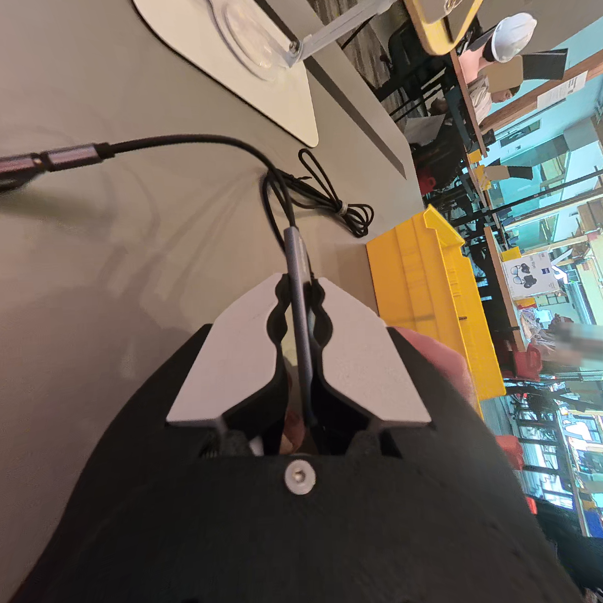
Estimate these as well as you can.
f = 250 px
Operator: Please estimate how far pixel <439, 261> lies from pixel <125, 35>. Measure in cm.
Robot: 35.8
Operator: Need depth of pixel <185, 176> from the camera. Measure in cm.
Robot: 19.5
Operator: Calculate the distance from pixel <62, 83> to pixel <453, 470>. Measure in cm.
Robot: 25.7
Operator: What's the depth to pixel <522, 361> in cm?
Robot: 195.7
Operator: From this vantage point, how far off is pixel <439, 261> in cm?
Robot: 31.5
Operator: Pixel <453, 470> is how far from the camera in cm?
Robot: 5.3
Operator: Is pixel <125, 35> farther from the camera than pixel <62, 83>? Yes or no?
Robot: Yes
